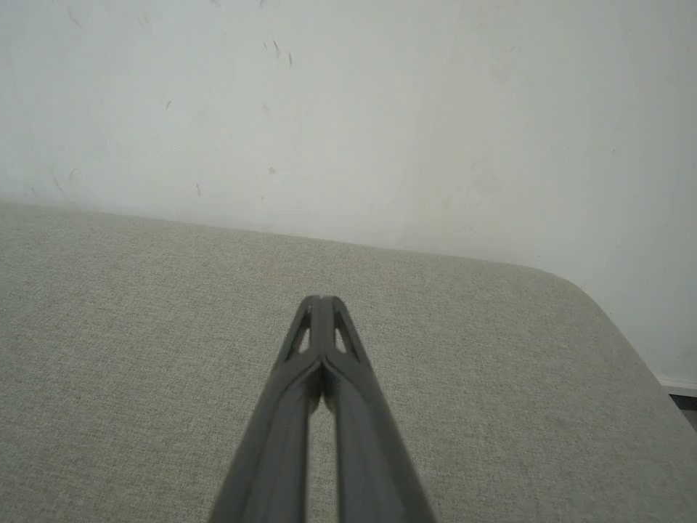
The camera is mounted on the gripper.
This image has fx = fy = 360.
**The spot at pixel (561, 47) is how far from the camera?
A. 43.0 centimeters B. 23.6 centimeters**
A.

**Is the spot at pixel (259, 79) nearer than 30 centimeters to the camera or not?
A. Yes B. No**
B.

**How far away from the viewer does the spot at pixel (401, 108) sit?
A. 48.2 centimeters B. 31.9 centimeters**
A.

